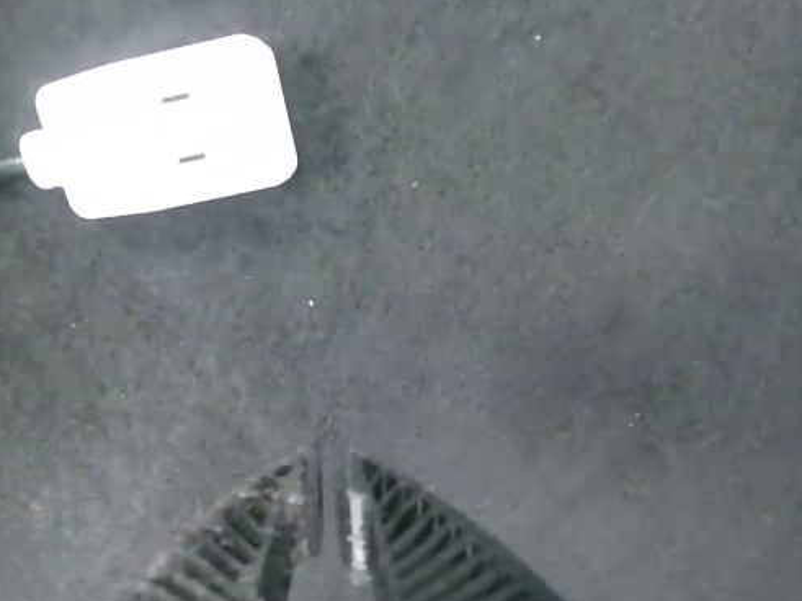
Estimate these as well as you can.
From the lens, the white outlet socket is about 15.5 centimetres away.
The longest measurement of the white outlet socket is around 5.8 centimetres.
